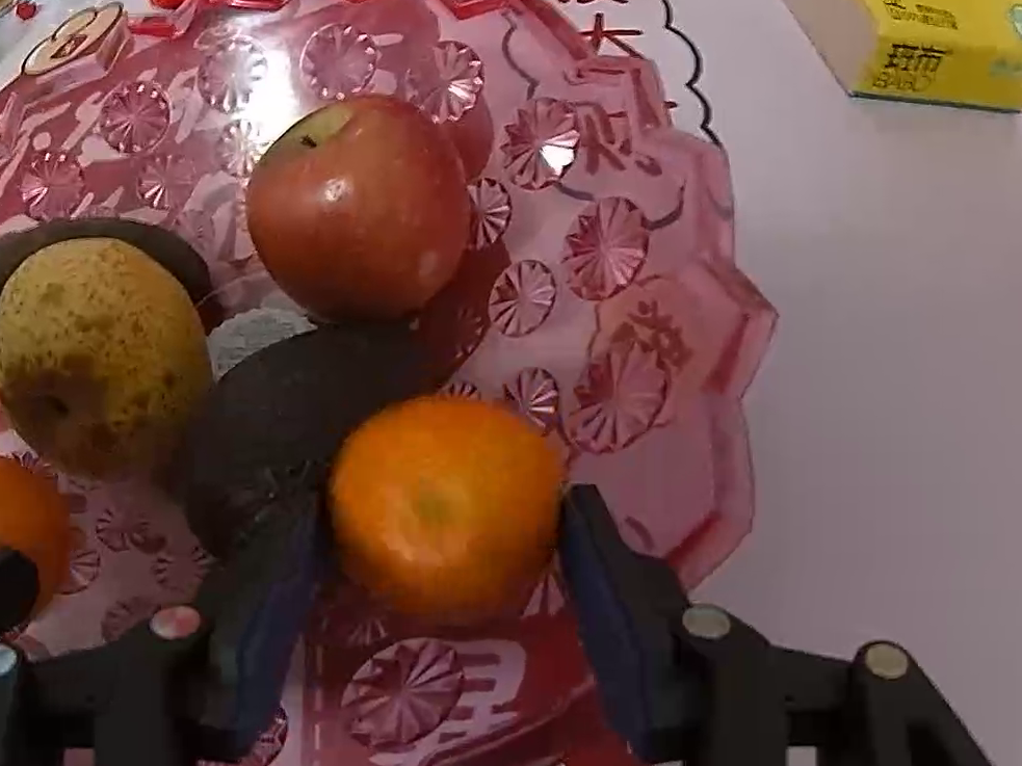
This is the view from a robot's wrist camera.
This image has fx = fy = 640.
> Disregarding distance from the camera, which is smaller: the orange at (444, 489) or the red apple?
(A) the red apple (B) the orange
(B)
> Pretend the robot grabs the red apple and brings it to the yellowish fruit at (98, 338). Does the gripper carry it left or right in the frame?
(A) left (B) right
(A)
> To reach the orange at (444, 489), which way would the yellowish fruit at (98, 338) need to slide across the image, right or left?
(A) left (B) right
(B)
> Left or right: which way does the orange at (444, 489) travel to reach the yellow tissue box at (906, 28) in this shot?
(A) right (B) left
(A)
> Tell me if the yellow tissue box at (906, 28) is up or down from the yellowish fruit at (98, 338) in this photo.
(A) down (B) up
(B)
> Against the red apple, is the orange at (444, 489) nearer to or farther from the camera? Select closer or farther.
(A) farther (B) closer
(B)
